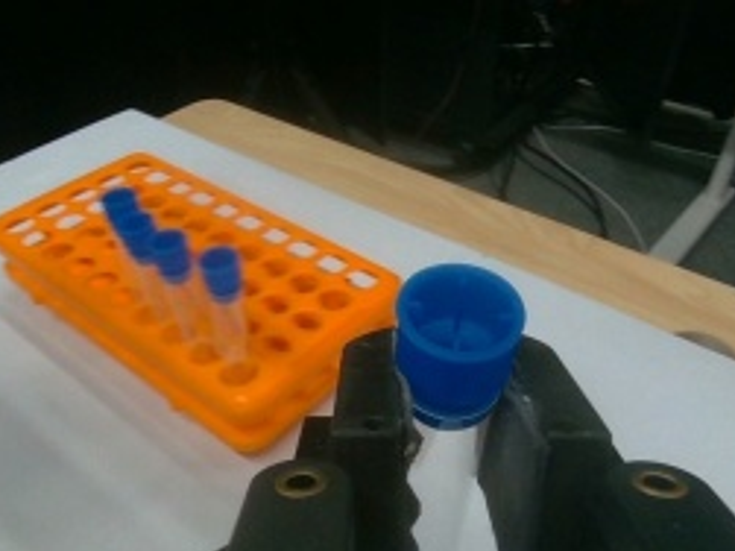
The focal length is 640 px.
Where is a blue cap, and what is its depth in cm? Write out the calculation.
Location: (461, 306)
Edges: (459, 265), (459, 426)
Apparent span = 426 - 265 = 161 px
Physical span ≈ 1.9 cm
Distance = focal length * physical span / apparent span = 640 * 1.9 / 161 = 7.6 cm
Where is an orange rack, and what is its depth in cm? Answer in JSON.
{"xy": [317, 291], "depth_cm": 34.0}
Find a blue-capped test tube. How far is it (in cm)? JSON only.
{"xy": [218, 259], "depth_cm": 24.7}
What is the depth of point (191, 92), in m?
1.47
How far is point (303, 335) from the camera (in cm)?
31.6
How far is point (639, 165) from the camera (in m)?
1.78
